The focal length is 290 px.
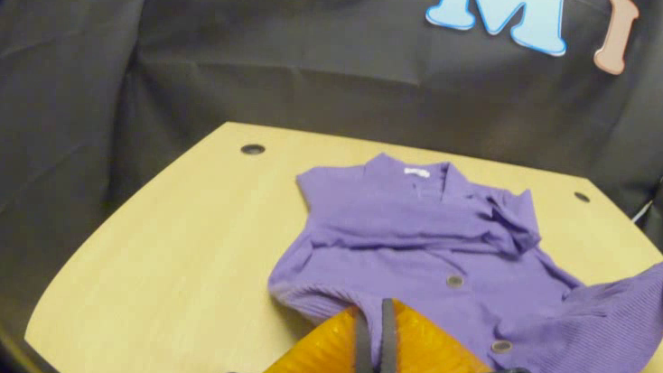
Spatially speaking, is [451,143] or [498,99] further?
[451,143]

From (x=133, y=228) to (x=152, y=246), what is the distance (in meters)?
0.064

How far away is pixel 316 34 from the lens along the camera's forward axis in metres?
0.663

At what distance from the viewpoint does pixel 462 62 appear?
0.623m

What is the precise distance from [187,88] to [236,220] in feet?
2.093

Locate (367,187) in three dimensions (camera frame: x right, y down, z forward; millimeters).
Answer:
(66, 2, 537)

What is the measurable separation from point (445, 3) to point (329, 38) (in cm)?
32.1

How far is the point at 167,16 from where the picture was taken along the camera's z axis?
2.257ft

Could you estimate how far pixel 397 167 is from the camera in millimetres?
621

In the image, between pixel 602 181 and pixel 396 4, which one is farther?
pixel 602 181

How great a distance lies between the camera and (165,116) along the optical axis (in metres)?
0.881

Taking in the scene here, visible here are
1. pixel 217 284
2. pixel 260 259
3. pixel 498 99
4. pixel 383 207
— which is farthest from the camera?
pixel 498 99

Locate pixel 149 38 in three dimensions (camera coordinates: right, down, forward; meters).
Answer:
(-0.663, -0.558, 0.730)

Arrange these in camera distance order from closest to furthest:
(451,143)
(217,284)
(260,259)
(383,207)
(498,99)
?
1. (217,284)
2. (260,259)
3. (383,207)
4. (498,99)
5. (451,143)

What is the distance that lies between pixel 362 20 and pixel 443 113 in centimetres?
35.9

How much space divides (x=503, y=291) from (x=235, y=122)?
0.841 meters

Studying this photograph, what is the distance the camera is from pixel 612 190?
67.6 cm

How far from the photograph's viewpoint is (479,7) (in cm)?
51.9

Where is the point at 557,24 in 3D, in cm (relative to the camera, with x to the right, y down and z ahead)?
(59.4, -50.1, 47.9)

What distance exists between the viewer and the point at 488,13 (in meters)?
0.520

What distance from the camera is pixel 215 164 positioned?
60.2 cm

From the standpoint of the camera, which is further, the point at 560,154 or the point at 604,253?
the point at 560,154

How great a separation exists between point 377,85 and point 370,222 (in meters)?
0.468
